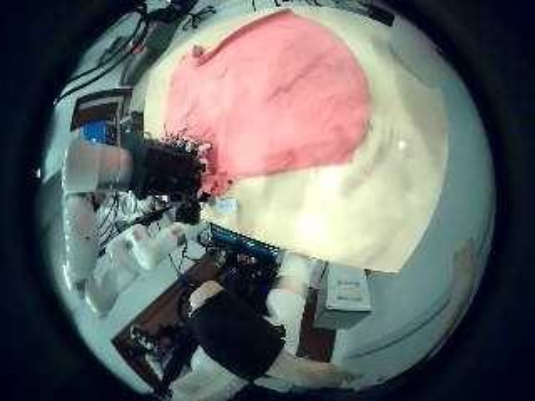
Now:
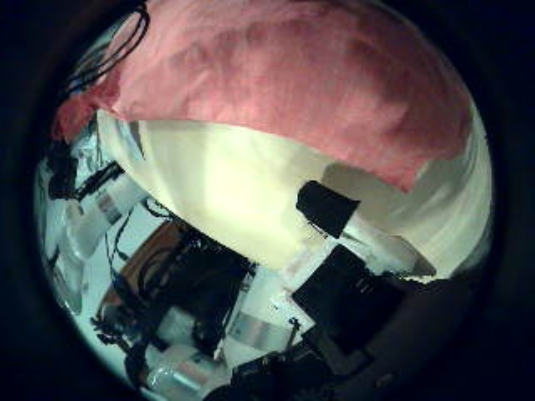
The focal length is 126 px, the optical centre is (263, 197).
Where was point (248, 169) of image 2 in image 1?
[276, 202]
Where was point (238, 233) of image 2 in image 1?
[273, 230]
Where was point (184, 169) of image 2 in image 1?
[251, 205]
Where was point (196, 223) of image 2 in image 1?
[250, 233]
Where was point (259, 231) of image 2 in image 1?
[282, 225]
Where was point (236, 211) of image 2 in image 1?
[272, 218]
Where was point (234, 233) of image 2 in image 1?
[271, 231]
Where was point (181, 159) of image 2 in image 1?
[250, 202]
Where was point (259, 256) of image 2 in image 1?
[283, 243]
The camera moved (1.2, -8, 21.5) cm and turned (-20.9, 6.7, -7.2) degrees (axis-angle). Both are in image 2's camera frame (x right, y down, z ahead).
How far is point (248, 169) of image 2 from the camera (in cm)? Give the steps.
Match in image 1: (276, 202)
Lens distortion: small
Without the rotation = (276, 202) rotated by (20.9, -6.7, 7.2) degrees = (264, 155)
Disparity in x = 264 − 248 = 16 px
Pixels from centre = 264 − 263 = 1 px
Depth = (focal length × move right − pixels from centre × move ahead) ÷ disparity = (126 × 1.2 − 1 × 21.5) ÷ 16 = (151.2 − 21.5) ÷ 16 = 129.7 ÷ 16 = 8.1 cm
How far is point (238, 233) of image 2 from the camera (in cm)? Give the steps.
Match in image 1: (273, 230)
Lens distortion: small
Without the rotation = (273, 230) rotated by (20.9, -6.7, 7.2) degrees = (257, 183)
Disparity in y = 183 − 233 = -50 px
Pixels from centre = 183 − 197 = -14 px
Depth = (focal length × move down − pixels from centre × move ahead) ÷ disparity = (126 × (-8) − (-14) × 21.5) ÷ (-50) = (-1008 − (-301)) ÷ (-50) = -707 ÷ (-50) = 14.1 cm
